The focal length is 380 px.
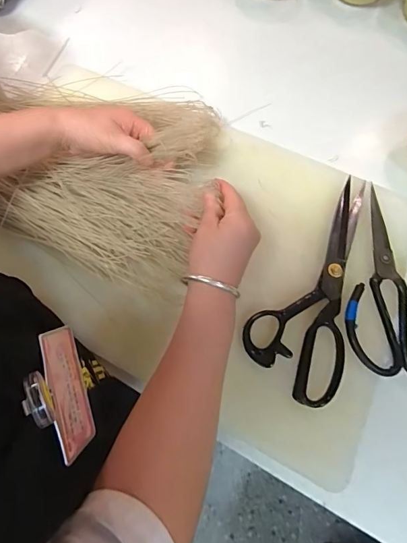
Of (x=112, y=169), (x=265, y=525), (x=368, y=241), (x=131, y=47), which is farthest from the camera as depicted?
(x=265, y=525)

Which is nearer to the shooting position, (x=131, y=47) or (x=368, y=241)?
(x=368, y=241)

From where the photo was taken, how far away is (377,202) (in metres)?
0.508

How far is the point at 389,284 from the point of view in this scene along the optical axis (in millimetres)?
494

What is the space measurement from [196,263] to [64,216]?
18.0 cm

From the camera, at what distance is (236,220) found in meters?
0.386

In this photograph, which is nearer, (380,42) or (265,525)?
(380,42)

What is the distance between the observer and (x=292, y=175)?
0.512 meters

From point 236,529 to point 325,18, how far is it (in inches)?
51.53

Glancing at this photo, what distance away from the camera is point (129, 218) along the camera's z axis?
44.3 centimetres

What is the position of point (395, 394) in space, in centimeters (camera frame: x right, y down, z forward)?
(20.3, 12.3, 48.7)

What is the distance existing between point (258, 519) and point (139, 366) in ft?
3.300

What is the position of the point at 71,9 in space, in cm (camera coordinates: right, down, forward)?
(-22.7, -45.5, 55.1)

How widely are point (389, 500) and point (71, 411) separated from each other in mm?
349

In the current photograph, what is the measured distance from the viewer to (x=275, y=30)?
57.9cm

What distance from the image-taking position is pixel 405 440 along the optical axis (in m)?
0.481

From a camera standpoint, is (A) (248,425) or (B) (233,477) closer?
(A) (248,425)

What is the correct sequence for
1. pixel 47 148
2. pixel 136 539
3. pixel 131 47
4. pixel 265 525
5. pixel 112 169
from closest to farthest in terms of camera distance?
pixel 136 539, pixel 47 148, pixel 112 169, pixel 131 47, pixel 265 525

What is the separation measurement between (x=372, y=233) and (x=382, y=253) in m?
0.026

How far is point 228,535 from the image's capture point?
49.32 inches

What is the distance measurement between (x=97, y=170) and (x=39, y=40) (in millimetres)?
321

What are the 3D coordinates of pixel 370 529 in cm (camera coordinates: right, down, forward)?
(15.7, 24.2, 46.5)

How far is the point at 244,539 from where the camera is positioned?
4.116ft
